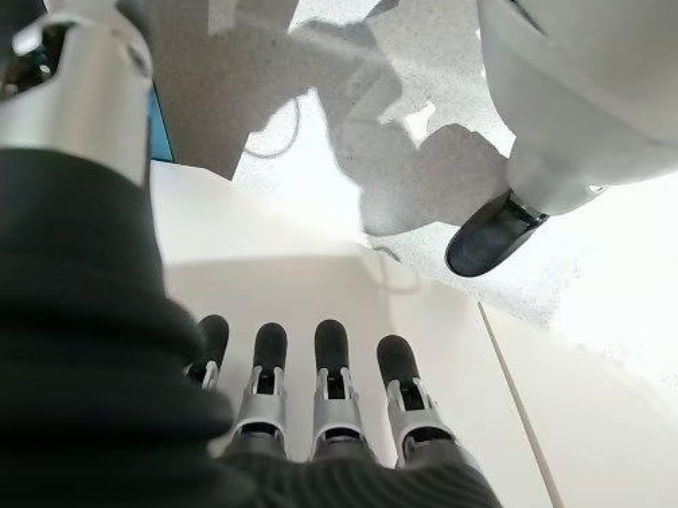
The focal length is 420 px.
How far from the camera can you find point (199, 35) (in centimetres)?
61.0

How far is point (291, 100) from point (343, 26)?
0.369 ft

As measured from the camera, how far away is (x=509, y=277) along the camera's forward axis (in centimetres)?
57.0

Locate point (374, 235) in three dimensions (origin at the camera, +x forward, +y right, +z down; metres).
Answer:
(0.577, 0.047, -0.024)

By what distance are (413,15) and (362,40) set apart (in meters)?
0.07

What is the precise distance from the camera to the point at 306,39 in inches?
22.87

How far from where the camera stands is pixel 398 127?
0.56 metres

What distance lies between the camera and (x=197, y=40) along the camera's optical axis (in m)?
0.61

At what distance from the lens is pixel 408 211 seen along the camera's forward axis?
56.8 cm

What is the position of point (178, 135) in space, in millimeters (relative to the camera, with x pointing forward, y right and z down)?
(633, -249, -185)

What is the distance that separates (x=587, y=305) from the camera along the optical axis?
1.798 ft

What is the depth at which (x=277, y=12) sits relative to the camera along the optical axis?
0.58 m

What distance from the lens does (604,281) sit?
545 millimetres

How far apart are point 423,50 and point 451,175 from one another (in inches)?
6.24

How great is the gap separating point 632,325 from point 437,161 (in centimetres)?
28.6

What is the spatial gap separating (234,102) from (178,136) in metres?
0.11

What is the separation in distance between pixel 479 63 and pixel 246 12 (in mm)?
320

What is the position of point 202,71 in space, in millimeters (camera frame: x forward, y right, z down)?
(615, -204, -272)
